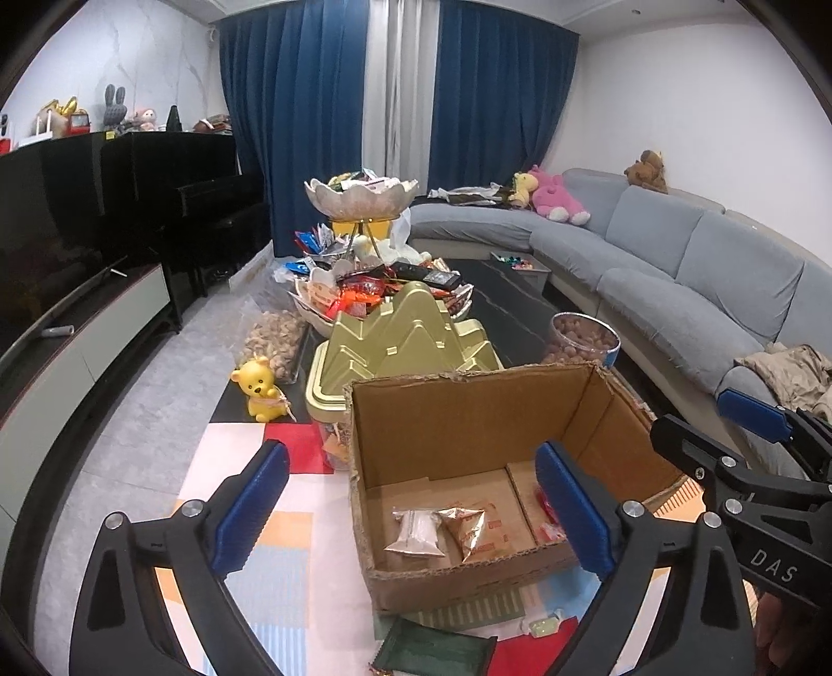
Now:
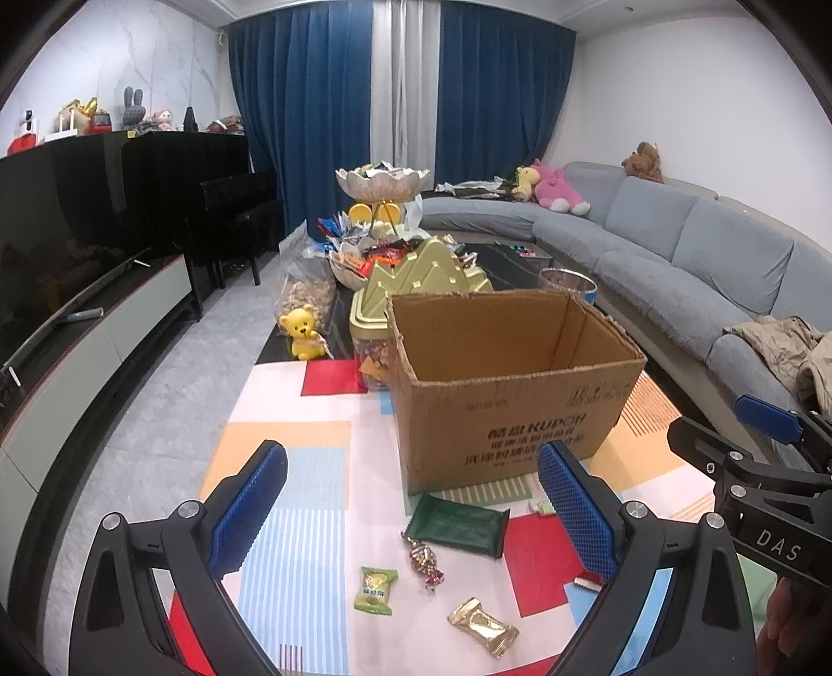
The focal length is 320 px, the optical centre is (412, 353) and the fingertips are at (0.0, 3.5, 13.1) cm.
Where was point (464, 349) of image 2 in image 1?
[451, 439]
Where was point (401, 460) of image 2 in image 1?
[367, 583]
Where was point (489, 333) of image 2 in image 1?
[486, 419]
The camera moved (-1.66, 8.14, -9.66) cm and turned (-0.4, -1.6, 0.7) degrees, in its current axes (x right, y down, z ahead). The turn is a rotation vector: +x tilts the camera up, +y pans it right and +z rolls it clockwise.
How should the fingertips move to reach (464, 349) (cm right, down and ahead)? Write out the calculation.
In image 1: (451, 439)
Lens distortion: small
Corrected for the turn = (451, 439) rotated by (0.4, 1.6, -0.7) degrees = (461, 436)
Disparity in y = 436 − 349 = 87 px
Pixels from centre = 436 − 353 = 83 px
Depth = (focal length × move down − pixels from centre × move ahead) ÷ disparity = (320 × 8.14 − 83 × (-9.66)) ÷ 87 = (2604.8 − (-801.78)) ÷ 87 = 3406.58 ÷ 87 = 39.2 cm
Right of the camera = (x − centre x) × depth ÷ focal length = (464 − 412) × 39.2 ÷ 320 = 6.4 cm
Down from the camera = (y − centre y) × depth ÷ focal length = (349 − 353) × 39.2 ÷ 320 = -0.5 cm
Offset = (right, down, depth) − fingertips = (6.4, -0.5, 39.2) − (0.0, 3.5, 13.1) = (6.4, -4.0, 26.1) cm
Would the fingertips close on that exact spot? no
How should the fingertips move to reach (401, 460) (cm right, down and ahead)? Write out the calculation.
In image 1: (367, 583)
Lens distortion: too large to triangulate
Estimated depth ≈ 32.5 cm
Right of the camera ≈ -1.1 cm
Down from the camera ≈ 11.3 cm
Offset = (right, down, depth) − fingertips = (-1.1, 11.3, 32.5) − (0.0, 3.5, 13.1) = (-1.1, 7.8, 19.4) cm
Would the fingertips close on that exact spot? no
